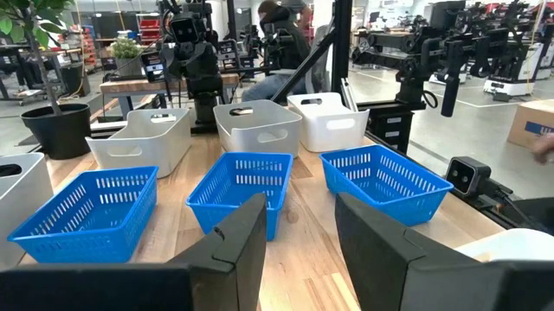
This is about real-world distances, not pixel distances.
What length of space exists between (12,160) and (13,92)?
16.846 ft

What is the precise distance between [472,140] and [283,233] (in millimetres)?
3325

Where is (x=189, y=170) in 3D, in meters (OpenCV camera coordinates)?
(-0.170, 0.024, 0.530)

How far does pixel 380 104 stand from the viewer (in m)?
0.866

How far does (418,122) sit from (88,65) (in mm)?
4679

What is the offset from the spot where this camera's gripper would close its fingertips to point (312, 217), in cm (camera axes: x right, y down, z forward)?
(3.6, 6.2, 27.5)

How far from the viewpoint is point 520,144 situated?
2.800 meters

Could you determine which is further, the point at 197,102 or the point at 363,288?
the point at 197,102

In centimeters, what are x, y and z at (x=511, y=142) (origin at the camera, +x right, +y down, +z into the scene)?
(240.7, -15.8, 287.6)

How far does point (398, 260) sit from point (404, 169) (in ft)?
1.250

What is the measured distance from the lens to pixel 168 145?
49.9cm

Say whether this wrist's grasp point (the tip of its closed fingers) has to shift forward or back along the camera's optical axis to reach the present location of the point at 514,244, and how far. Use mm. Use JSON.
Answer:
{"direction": "forward", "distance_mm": 115}

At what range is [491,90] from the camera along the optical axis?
4.195m

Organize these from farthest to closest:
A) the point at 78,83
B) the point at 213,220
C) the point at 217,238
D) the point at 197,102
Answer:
the point at 78,83
the point at 197,102
the point at 213,220
the point at 217,238

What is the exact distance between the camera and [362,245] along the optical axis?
81mm

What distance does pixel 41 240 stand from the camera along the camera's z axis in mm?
281

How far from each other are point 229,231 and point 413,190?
0.382 m

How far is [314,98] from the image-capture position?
733 mm

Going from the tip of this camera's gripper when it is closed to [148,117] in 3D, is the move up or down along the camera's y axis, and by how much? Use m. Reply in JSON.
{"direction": "up", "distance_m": 0.113}

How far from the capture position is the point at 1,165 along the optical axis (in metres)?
0.414

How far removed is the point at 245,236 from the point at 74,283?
1.54 inches

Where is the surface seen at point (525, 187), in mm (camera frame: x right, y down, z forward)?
(1889, 228, 2122)

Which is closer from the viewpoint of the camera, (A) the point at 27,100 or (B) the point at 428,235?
(B) the point at 428,235

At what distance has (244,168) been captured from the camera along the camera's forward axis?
1.482ft

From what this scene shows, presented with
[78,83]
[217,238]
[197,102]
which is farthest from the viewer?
[78,83]

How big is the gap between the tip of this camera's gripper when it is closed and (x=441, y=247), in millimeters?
53

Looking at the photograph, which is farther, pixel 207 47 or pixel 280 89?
pixel 280 89
